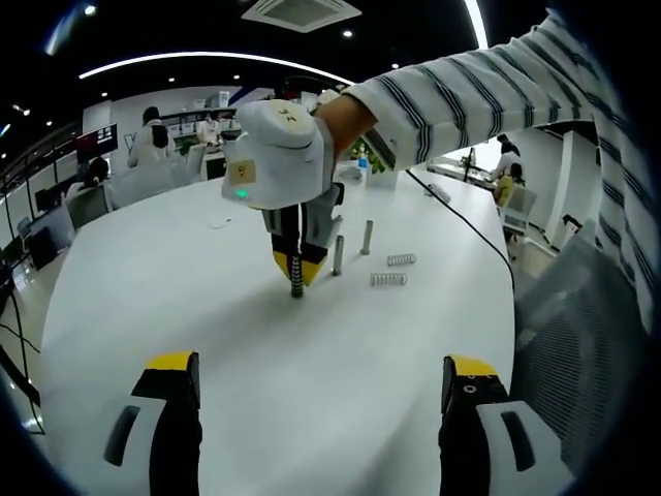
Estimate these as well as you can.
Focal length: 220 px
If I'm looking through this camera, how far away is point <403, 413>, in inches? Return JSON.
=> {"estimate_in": 6}
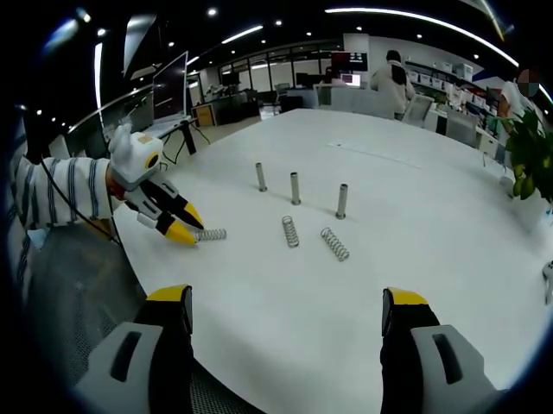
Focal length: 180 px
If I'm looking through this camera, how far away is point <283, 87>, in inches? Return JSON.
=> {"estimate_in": 179}
